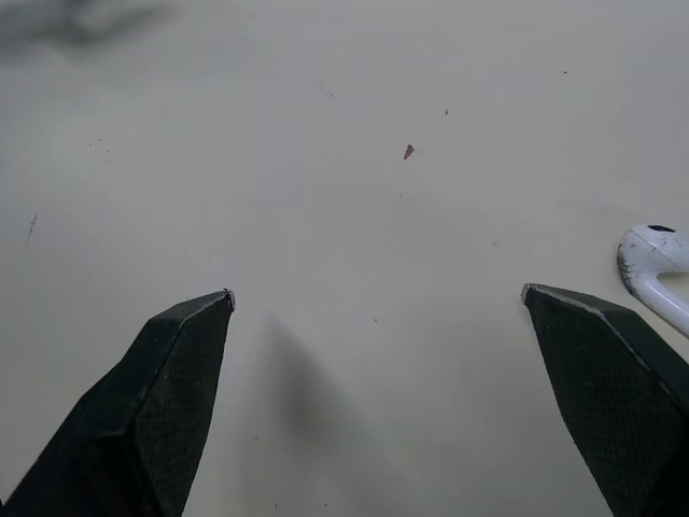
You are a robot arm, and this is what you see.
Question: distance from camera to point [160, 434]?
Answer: 63 mm

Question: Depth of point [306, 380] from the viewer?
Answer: 114 mm

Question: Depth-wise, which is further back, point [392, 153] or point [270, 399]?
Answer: point [392, 153]

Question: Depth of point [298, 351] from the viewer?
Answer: 118 mm

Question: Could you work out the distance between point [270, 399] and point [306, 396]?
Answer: 10 mm

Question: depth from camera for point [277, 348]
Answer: 119 mm

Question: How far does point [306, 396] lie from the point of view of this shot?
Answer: 112 mm

